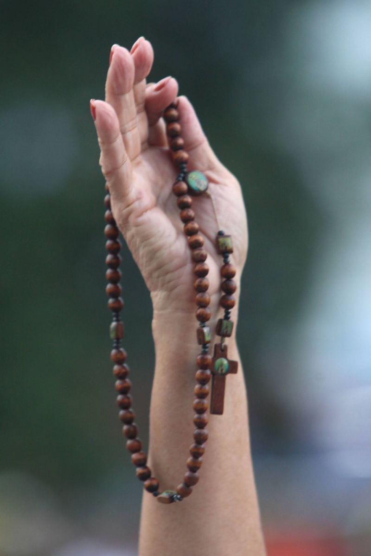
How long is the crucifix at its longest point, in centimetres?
4.4
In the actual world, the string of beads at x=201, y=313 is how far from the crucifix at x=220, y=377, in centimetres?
4.1
